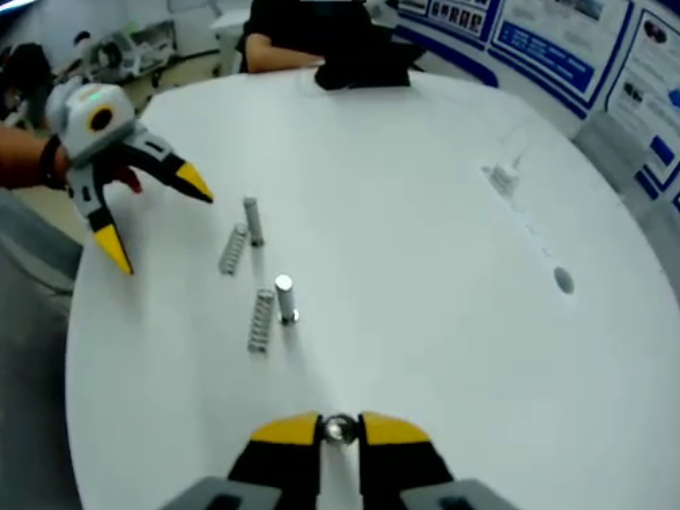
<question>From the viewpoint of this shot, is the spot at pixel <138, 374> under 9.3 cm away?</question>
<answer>No</answer>
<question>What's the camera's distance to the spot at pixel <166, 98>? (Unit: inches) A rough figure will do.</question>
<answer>Approximately 20 in</answer>
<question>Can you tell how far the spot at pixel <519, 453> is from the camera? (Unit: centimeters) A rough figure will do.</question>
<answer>Approximately 17 cm</answer>
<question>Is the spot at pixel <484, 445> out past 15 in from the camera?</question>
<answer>No</answer>
